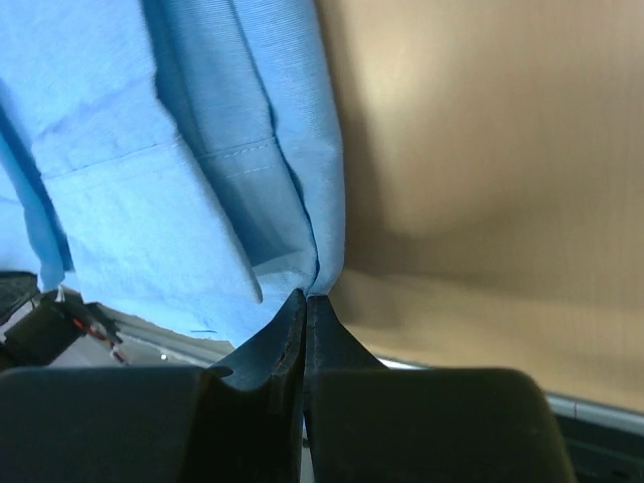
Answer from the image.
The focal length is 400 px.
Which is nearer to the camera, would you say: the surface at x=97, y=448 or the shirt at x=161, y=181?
surface at x=97, y=448
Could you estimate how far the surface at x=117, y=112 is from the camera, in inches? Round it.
5
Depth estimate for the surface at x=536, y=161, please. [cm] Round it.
9
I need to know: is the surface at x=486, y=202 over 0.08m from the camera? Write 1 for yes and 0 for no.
1
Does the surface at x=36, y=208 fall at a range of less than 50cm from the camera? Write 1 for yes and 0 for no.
1
